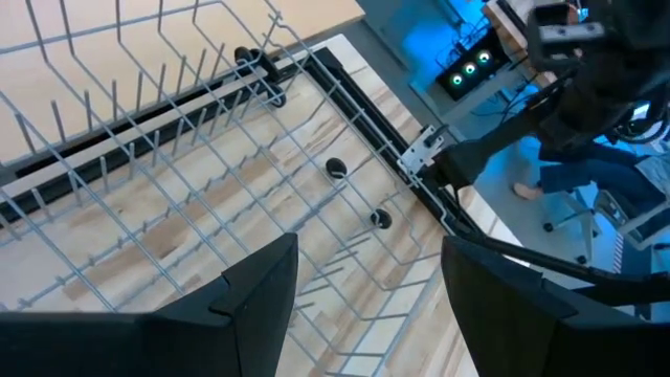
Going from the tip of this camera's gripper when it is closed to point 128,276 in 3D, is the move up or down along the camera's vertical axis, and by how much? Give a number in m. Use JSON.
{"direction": "down", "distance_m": 0.090}

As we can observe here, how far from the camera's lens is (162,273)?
448 mm

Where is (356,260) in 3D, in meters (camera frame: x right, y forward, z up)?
(0.033, 0.611, -0.123)

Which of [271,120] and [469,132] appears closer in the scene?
[271,120]

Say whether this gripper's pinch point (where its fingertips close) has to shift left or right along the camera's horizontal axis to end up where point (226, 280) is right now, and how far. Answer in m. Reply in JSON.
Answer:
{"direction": "left", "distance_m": 0.034}

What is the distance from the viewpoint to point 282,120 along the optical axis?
64.3 cm

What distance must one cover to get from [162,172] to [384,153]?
437 millimetres

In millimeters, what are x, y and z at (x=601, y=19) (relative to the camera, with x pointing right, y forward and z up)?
(233, 297, 153)

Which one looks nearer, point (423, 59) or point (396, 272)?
point (396, 272)

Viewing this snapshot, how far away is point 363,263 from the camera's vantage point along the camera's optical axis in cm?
62.2

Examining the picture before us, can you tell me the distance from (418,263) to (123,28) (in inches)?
26.73

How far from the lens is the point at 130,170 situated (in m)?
0.460

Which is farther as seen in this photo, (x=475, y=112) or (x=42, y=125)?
(x=475, y=112)

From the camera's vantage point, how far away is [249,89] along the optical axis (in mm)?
608

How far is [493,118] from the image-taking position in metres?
2.585

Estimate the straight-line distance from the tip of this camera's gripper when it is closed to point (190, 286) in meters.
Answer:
0.426

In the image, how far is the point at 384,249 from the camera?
2.165 ft

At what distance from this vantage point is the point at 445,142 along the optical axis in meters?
0.833

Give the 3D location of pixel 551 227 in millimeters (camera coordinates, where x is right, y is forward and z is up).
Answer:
(1607, 2541, -271)

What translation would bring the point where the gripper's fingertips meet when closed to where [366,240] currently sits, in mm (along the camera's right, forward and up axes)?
(44, 536, -73)

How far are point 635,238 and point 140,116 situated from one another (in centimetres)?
258.6

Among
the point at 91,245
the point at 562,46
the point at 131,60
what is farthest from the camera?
the point at 131,60

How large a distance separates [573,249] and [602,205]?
0.568 m

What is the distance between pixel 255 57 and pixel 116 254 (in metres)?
0.417

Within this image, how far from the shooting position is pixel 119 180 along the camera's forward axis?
46.6cm

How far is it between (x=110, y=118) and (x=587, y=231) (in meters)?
3.109

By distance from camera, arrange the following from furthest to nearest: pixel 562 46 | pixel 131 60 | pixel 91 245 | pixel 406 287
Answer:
pixel 406 287
pixel 131 60
pixel 91 245
pixel 562 46
